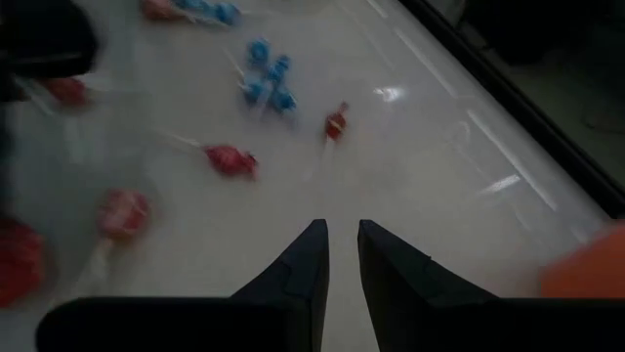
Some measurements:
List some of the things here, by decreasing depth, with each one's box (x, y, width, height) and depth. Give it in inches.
1. blue wrapped candy: [248, 38, 22, 29], 12.3 in
2. blue wrapped candy: [267, 55, 23, 29], 11.8 in
3. blue wrapped candy: [241, 76, 28, 28], 11.2 in
4. blue wrapped candy: [270, 86, 26, 27], 11.1 in
5. orange object: [325, 102, 24, 38], 11.0 in
6. red lollipop: [203, 145, 54, 32], 9.5 in
7. orange object: [541, 225, 84, 73], 8.1 in
8. orange object: [98, 190, 51, 50], 7.7 in
9. red lollipop: [66, 189, 83, 110], 7.7 in
10. orange object: [0, 218, 44, 90], 6.7 in

